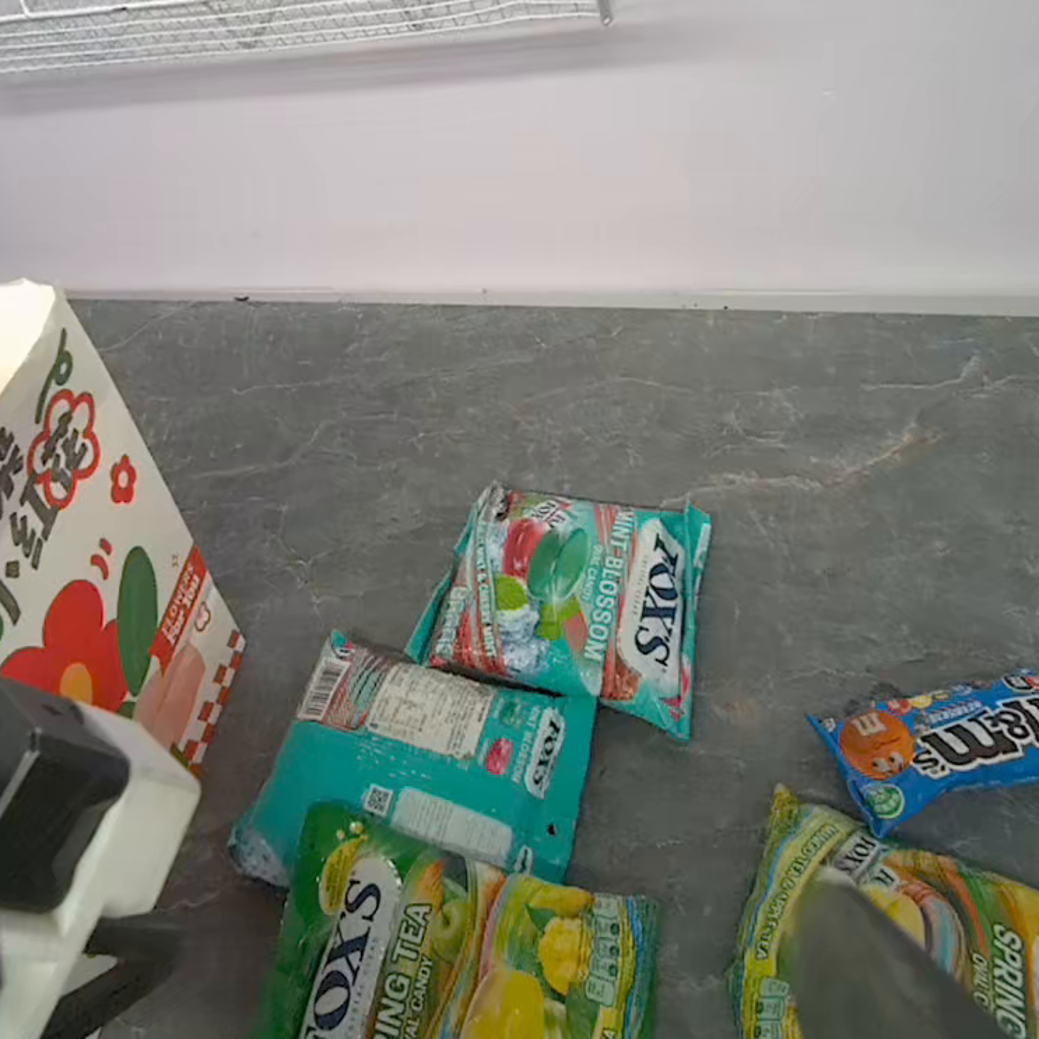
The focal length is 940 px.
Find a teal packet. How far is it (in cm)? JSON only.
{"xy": [455, 757], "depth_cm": 47.1}
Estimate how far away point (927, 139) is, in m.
0.610
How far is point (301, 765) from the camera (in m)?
0.488
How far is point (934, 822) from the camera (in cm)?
42.9
